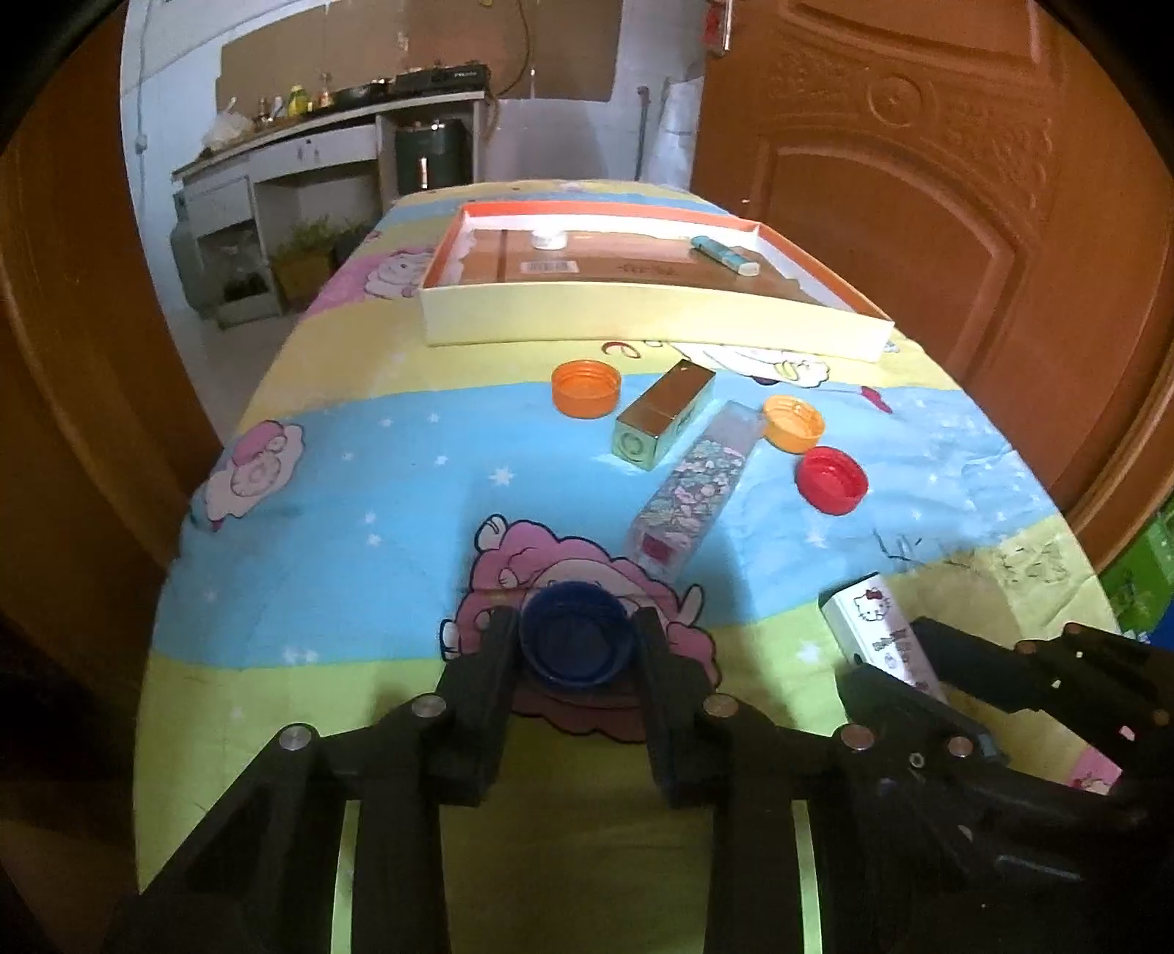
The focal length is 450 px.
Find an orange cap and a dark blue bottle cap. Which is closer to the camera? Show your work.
Orange cap: at (585, 389), depth: about 19.1 cm
Dark blue bottle cap: at (577, 634), depth: about 12.0 cm
Compare the depths: 12.0 < 19.1
Answer: dark blue bottle cap
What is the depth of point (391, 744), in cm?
6.5
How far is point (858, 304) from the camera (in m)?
0.269
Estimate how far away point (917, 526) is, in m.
0.162
